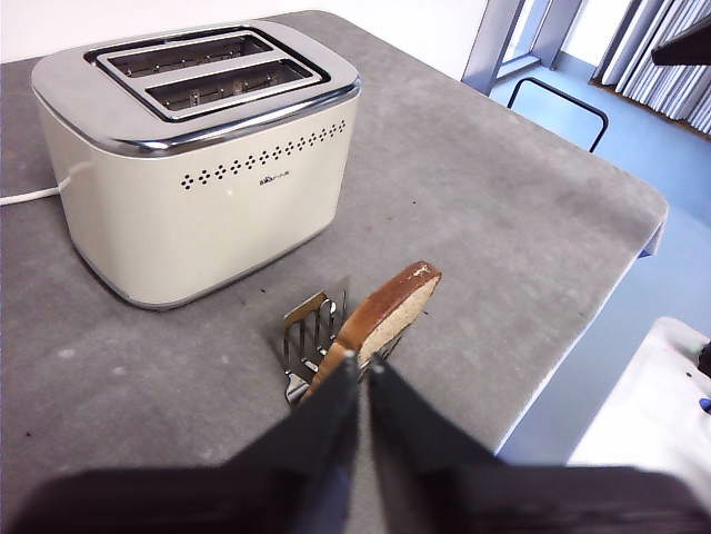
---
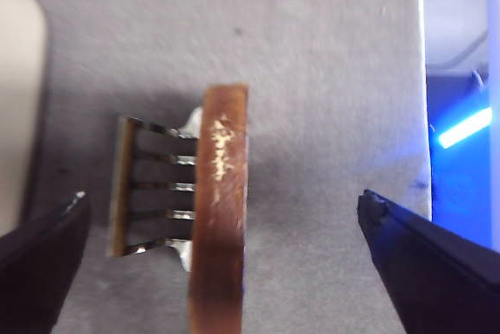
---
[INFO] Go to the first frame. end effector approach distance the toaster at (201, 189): 25.4 cm
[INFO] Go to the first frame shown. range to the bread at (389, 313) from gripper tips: 19.7 cm
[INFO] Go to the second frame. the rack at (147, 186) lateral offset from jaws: 5.8 cm left
